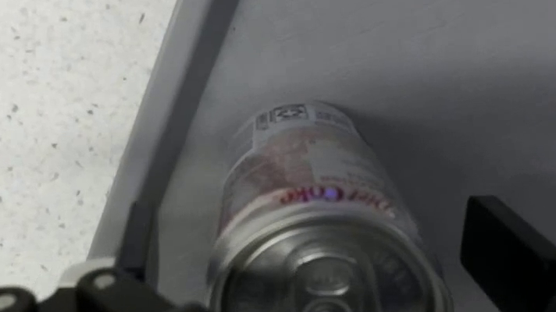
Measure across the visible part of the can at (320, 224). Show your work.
Actual size ≈ 4.5 cm
Edges: (217, 232), (411, 218)
Apparent size = √((411 - 217)² + (232 - 218)²) = 195 px
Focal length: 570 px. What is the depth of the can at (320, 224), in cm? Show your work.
Depth = focal length · actual size / apparent size = 570 · 4.5 / 195 = 13.2 cm
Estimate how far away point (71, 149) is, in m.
0.237
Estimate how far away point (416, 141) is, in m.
0.221
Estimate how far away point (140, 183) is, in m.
0.219
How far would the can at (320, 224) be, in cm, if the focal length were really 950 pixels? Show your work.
Depth = focal length · actual size / apparent size = 950 · 4.5 / 195 = 21.9 cm
